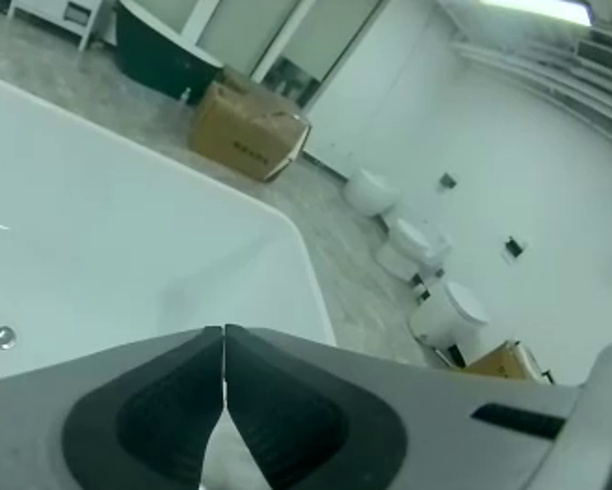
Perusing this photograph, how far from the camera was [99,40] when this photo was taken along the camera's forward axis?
1977 millimetres

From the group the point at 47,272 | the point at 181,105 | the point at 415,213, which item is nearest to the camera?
the point at 47,272

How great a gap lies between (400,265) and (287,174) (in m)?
1.499

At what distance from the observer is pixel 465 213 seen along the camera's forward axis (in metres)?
3.158

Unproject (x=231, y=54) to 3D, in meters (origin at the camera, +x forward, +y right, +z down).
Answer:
(2.793, -0.772, -2.258)

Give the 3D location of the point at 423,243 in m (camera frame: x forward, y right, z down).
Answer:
(2.901, 1.166, 0.003)

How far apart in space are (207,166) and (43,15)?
7.969ft

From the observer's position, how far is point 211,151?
1.994 m

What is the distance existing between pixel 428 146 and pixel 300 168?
1819 millimetres

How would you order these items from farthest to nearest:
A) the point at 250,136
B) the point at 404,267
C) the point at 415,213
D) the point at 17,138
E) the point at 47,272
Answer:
the point at 415,213, the point at 404,267, the point at 250,136, the point at 47,272, the point at 17,138

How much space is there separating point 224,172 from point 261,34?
202.8 centimetres

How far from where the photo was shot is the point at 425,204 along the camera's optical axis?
3.574 metres

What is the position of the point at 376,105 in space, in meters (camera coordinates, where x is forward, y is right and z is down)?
(3.592, 1.029, -1.807)

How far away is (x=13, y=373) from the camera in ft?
1.479

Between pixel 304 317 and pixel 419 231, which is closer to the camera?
pixel 304 317

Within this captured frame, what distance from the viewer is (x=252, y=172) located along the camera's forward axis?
2.230 metres

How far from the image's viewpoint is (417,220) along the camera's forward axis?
10.848 ft

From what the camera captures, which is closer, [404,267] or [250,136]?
[250,136]

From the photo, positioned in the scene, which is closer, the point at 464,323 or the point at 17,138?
the point at 17,138

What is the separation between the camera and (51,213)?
0.611 meters

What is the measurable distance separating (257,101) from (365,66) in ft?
6.417

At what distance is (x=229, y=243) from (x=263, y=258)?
123 millimetres

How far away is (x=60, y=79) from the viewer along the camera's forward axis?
1308 millimetres
